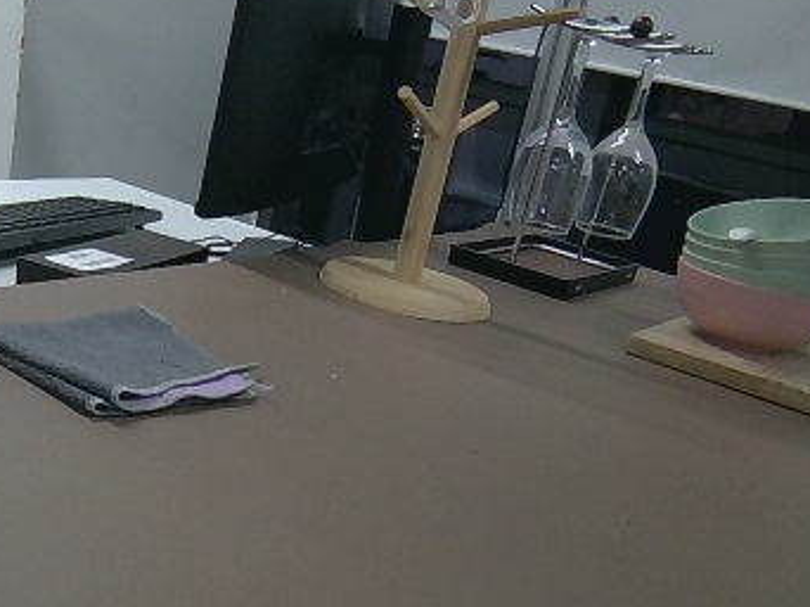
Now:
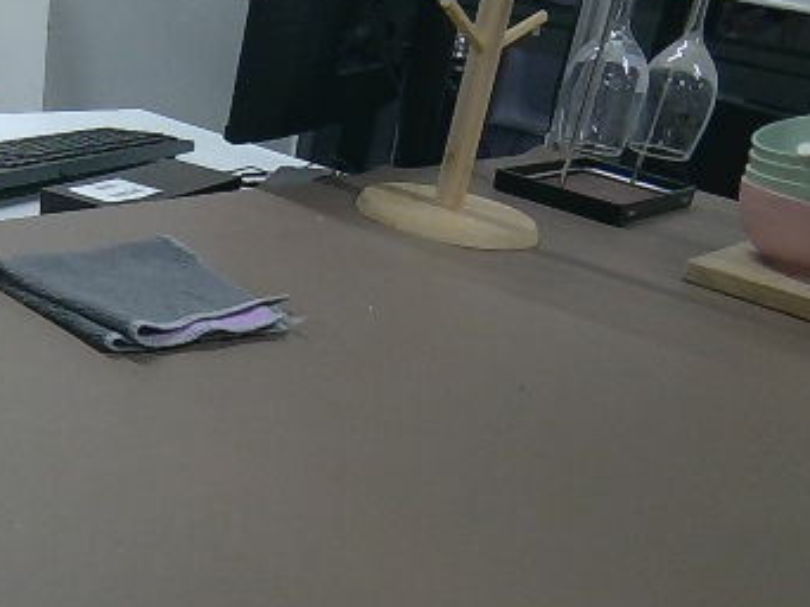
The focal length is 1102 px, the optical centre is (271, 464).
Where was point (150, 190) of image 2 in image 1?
[122, 259]
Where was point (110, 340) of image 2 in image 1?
[92, 404]
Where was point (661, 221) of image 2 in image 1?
[606, 296]
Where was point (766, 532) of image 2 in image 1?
[697, 586]
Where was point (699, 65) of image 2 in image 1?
[641, 151]
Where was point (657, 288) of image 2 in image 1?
[601, 359]
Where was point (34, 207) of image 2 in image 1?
[10, 274]
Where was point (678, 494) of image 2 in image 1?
[618, 551]
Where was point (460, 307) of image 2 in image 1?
[418, 376]
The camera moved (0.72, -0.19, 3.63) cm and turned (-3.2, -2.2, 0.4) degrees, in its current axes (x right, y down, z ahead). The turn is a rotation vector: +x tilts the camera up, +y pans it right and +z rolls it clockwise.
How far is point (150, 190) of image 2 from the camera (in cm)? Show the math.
In image 1: (122, 259)
Lens distortion: small
Corrected for the turn = (122, 259) rotated by (3.2, 2.2, -0.4) degrees = (162, 197)
Shift in x = 162 - 150 = 12 px
Pixels from centre = 162 - 271 = -109 px
Depth = (focal length × move right - pixels from centre × move ahead) / shift = (1102 × 0.72 - (-109) × 3.63) / 12 = (793.44 - (-395.67)) / 12 = 1189.11 / 12 = 99.1 cm
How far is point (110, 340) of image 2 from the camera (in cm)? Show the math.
In image 1: (92, 404)
Lens distortion: small
Corrected for the turn = (92, 404) rotated by (3.2, 2.2, -0.4) degrees = (134, 344)
Shift in x = 134 - 110 = 24 px
Pixels from centre = 134 - 271 = -137 px
Depth = (focal length × move right - pixels from centre × move ahead) / shift = (1102 × 0.72 - (-137) × 3.63) / 24 = (793.44 - (-497.31)) / 24 = 1290.75 / 24 = 53.8 cm
